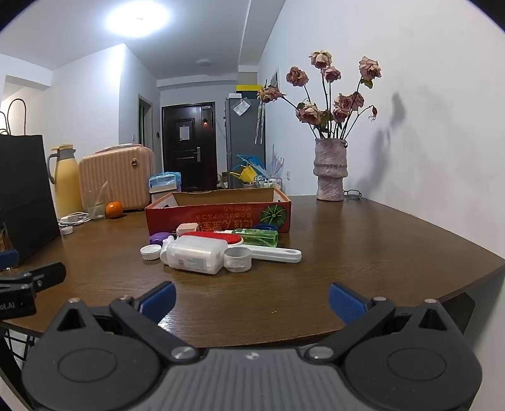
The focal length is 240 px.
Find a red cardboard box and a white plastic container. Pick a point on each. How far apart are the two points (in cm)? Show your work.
Red cardboard box: at (242, 207), depth ≈ 49.8 cm
White plastic container: at (199, 254), depth ≈ 34.0 cm
Difference in the image plane ≈ 10.1 cm
Depth difference = 49.8 − 34.0 = 15.8 cm
Straight-line distance = √(difference in the image plane² + depth difference²) = √(10.1² + 15.8²) = 18.8 cm
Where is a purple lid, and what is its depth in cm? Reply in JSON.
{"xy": [157, 239], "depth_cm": 46.1}
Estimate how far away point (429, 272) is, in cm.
30.8
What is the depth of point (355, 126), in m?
0.948
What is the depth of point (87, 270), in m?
0.349
